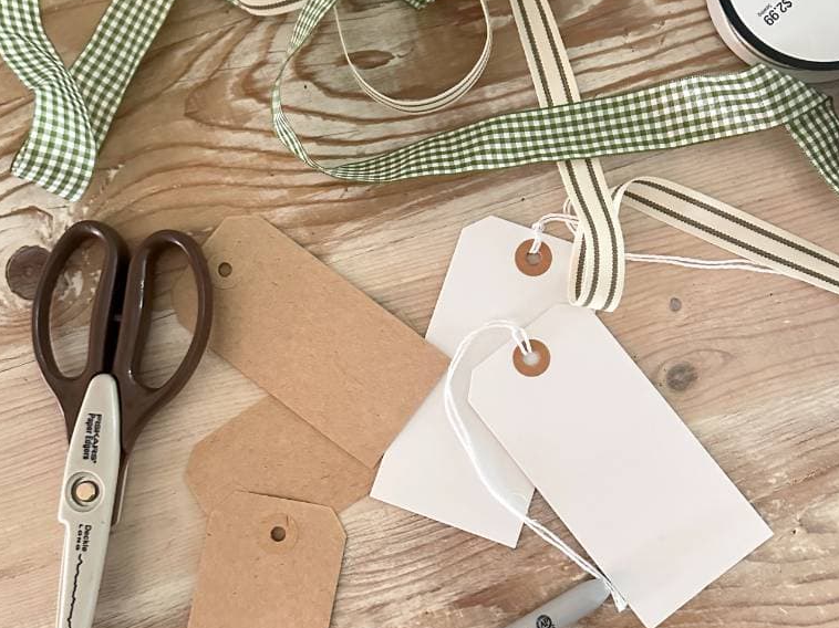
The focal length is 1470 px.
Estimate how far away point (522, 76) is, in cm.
58.0
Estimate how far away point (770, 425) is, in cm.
56.6
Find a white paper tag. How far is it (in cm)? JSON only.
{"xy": [430, 430], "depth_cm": 56.5}
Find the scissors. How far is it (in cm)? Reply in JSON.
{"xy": [104, 415], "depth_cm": 54.6}
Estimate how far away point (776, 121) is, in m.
0.562
